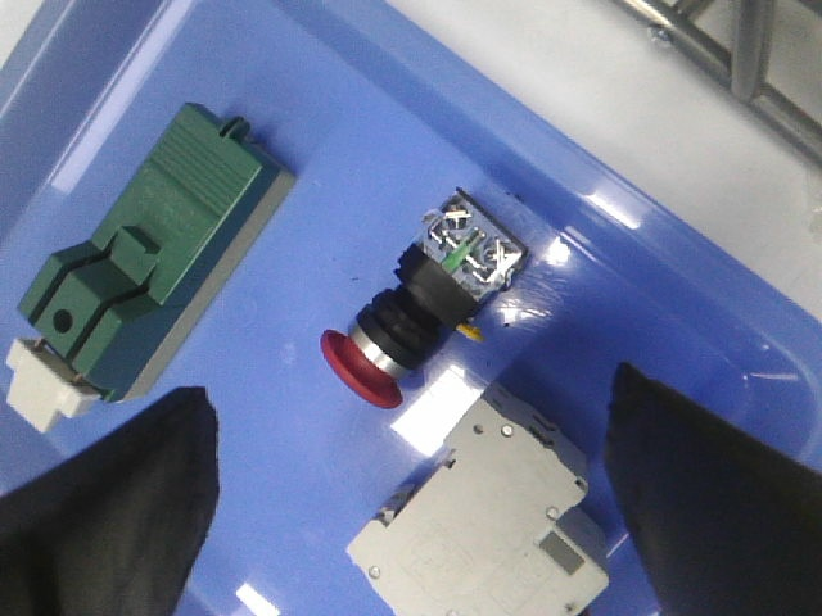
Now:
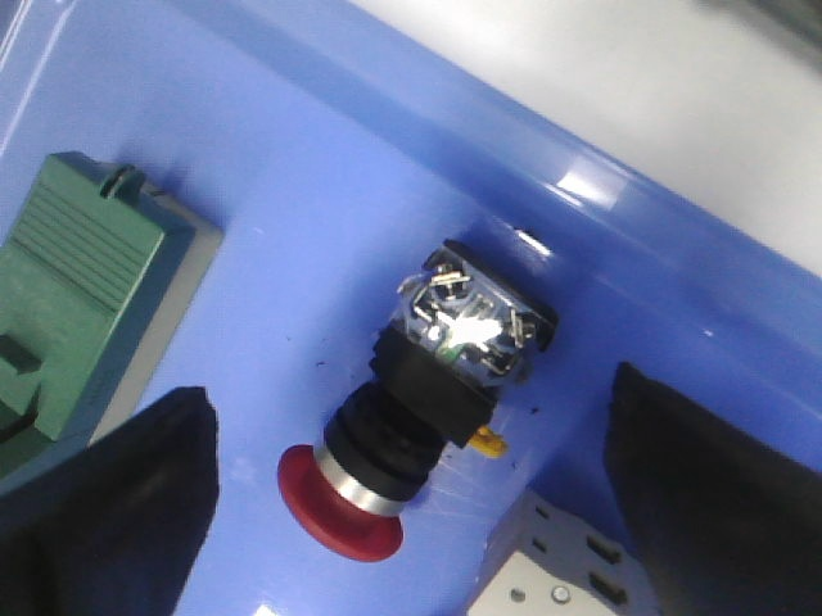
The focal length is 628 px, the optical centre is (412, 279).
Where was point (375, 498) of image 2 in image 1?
[390, 362]
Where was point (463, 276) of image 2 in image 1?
[466, 214]
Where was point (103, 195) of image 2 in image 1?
[221, 135]
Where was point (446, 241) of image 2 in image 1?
[457, 188]
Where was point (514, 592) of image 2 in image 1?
[476, 427]
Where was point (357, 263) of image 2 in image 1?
[392, 208]
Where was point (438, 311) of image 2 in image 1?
[447, 237]
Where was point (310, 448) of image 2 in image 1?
[344, 331]
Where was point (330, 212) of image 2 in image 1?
[377, 168]
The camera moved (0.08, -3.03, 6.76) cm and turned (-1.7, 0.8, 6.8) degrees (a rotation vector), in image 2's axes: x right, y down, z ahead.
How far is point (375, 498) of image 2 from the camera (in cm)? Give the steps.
Same point in image 1: (390, 362)
Lens distortion: small
Corrected for the turn = (390, 362) rotated by (1.7, -0.8, -6.8) degrees = (390, 346)
Shift in y = 346 − 498 = -152 px
Pixels from centre = 346 − 279 = 67 px
Depth = (focal length × move down − pixels from centre × move ahead) ÷ shift = (628 × (-3.03) − 67 × 6.76) ÷ (-152) = (-1902.84 − 452.92) ÷ (-152) = -2355.76 ÷ (-152) = 15.5 cm
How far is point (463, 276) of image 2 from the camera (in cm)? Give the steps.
Same point in image 1: (466, 214)
Lens distortion: small
Corrected for the turn = (466, 214) rotated by (1.7, -0.8, -6.8) degrees = (448, 190)
Shift in y = 190 − 276 = -86 px
Pixels from centre = 190 − 279 = -89 px
Depth = (focal length × move down − pixels from centre × move ahead) ÷ shift = (628 × (-3.03) − (-89) × 6.76) ÷ (-86) = (-1902.84 − (-601.64)) ÷ (-86) = -1301.2 ÷ (-86) = 15.1 cm
